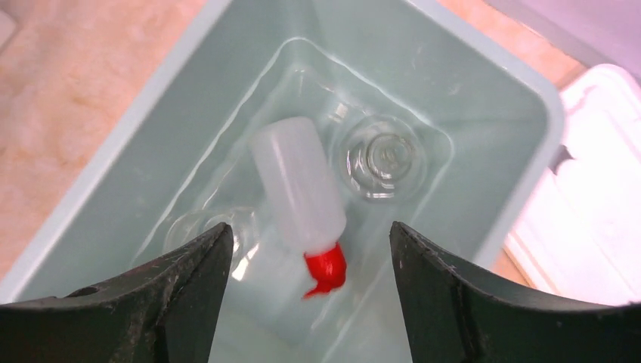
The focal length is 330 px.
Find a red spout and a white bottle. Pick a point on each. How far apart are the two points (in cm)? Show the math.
Red spout: pixel (326, 264), depth ≈ 27.8 cm
White bottle: pixel (297, 175), depth ≈ 27.4 cm
Gap across the image ≈ 7.9 cm
Depth gap = 27.8 − 27.4 = 0.4 cm
Straight-line distance = √(gap across the image² + depth gap²) = √(7.9² + 0.4²) = 7.9 cm
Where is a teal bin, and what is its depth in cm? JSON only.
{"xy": [377, 67], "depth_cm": 26.9}
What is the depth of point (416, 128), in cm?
31.4
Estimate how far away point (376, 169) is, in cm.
33.0
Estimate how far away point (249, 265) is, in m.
0.315
